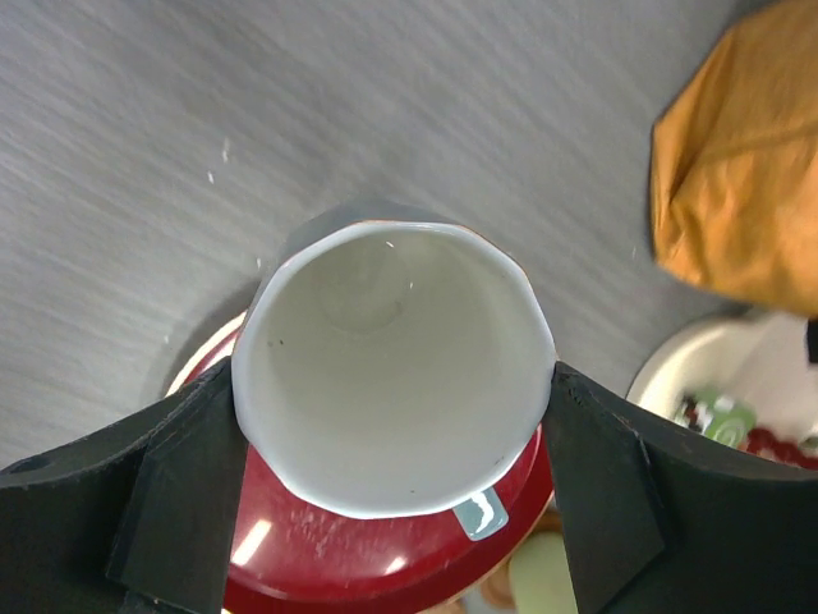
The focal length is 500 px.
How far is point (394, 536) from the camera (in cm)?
40.3
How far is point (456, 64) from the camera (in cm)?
29.9
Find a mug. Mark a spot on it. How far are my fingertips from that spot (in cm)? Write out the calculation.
Where the fingertips would meet: at (398, 371), depth ≈ 14.9 cm
Mug: at (396, 354), depth ≈ 19.8 cm
Ahead = object depth - fingertip depth = 19.8 - 14.9 = 4.9 cm
Right of the fingertips ≈ -0.2 cm
Down from the fingertips ≈ 0.0 cm
Straight-line distance = √(ahead² + right² + down²) = √(4.9² + (-0.2)² + 0.0²) = 4.9 cm
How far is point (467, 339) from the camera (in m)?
0.170
